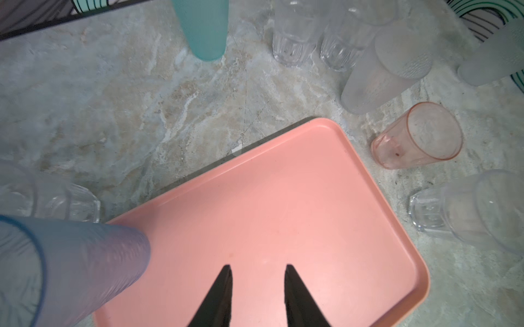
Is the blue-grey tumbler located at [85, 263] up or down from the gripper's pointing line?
down
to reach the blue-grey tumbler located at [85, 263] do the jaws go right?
no
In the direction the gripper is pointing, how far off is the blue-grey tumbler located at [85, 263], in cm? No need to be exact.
2
